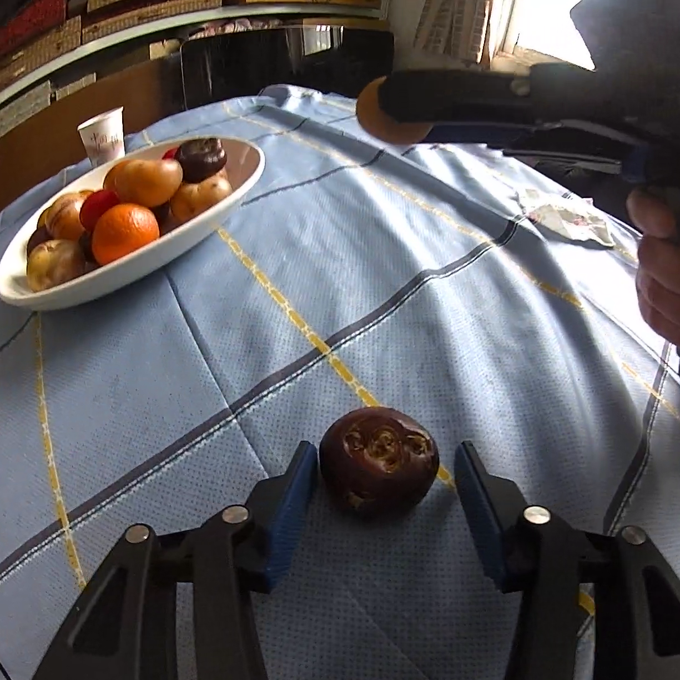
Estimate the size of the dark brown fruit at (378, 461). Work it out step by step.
Physical size ≈ 4.2 cm
Opposite edges: (320, 467), (438, 456)
Size in pixels = √((438 - 320)² + (467 - 456)²) = 119 px
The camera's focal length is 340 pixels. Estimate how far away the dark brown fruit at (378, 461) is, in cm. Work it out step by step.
Distance = focal length · physical size / size in pixels = 340 · 4.2 / 119 = 12.0 cm
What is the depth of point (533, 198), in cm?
30.5
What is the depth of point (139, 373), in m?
0.14
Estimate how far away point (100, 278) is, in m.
0.13
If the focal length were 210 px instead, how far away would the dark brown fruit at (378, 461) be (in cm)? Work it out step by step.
Distance = focal length · physical size / size in pixels = 210 · 4.2 / 119 = 7.4 cm
